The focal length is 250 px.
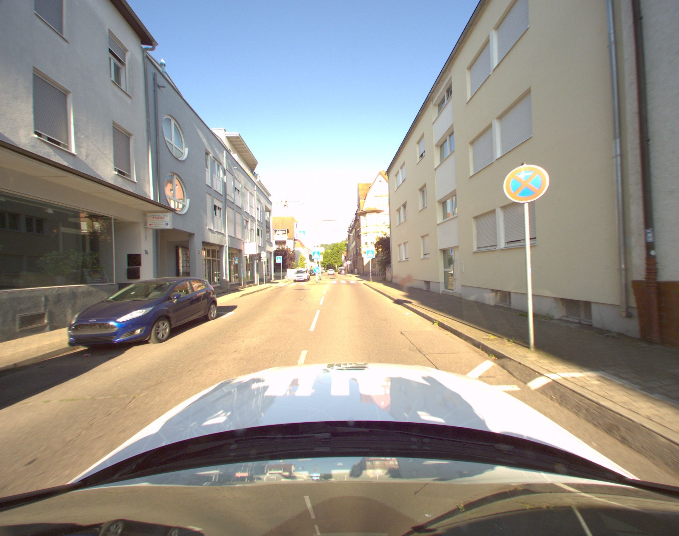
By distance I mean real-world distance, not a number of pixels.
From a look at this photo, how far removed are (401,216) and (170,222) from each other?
46.7 feet

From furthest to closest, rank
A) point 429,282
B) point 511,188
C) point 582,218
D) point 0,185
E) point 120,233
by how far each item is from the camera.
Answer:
point 429,282, point 120,233, point 0,185, point 582,218, point 511,188

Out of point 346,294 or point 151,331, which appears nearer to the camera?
point 151,331

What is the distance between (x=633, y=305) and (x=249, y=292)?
710 inches

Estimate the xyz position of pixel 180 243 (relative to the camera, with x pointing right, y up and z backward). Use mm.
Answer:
(-10267, 1428, -15949)

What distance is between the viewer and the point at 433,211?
13.0m

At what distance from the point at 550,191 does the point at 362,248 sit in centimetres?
3729

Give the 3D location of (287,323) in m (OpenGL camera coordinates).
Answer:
(-1.54, -1.52, -6.88)

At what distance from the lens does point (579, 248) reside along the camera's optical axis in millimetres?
5379

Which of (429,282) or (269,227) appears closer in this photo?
(429,282)

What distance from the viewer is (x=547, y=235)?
618 centimetres

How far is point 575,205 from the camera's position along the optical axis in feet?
17.8

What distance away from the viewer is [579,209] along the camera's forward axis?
210 inches

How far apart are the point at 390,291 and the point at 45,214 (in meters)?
13.7

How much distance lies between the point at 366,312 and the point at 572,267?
5410mm

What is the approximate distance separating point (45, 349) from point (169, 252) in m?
10.8

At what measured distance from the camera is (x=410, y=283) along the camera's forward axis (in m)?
17.3

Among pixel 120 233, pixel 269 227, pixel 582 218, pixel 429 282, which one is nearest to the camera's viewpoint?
pixel 582 218

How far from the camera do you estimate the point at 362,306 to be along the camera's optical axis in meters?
9.96

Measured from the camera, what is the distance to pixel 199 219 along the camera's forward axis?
15018 millimetres

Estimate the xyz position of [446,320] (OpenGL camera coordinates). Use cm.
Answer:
(261, -136, -648)

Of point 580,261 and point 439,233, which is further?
point 439,233

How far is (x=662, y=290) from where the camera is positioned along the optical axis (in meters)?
3.90
